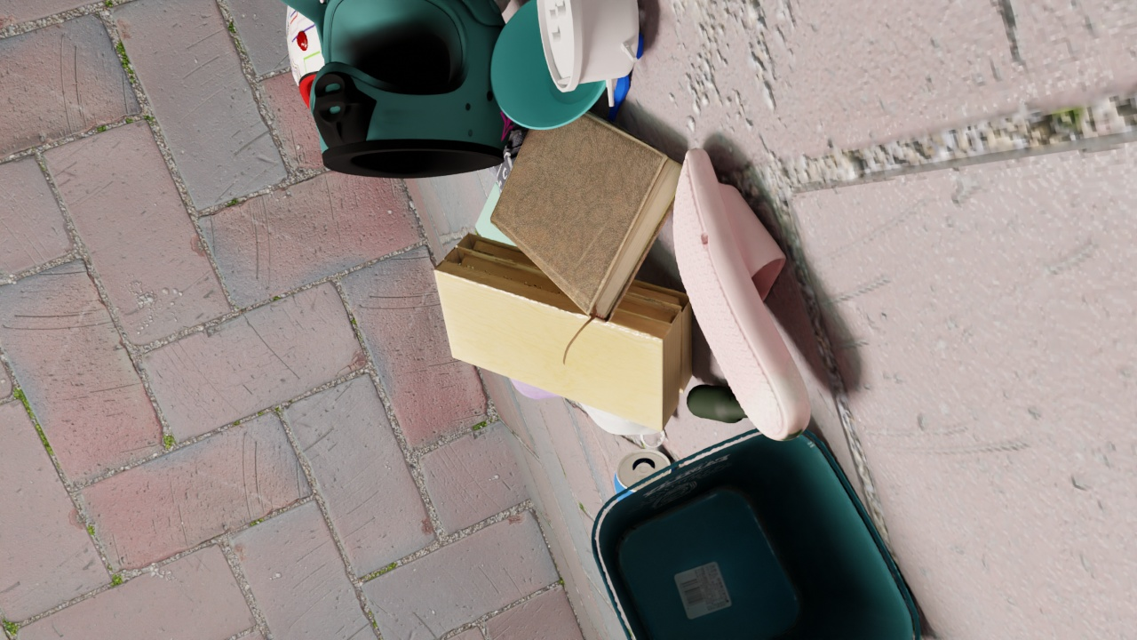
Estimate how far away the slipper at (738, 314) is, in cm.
58.5
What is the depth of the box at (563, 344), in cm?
81.3
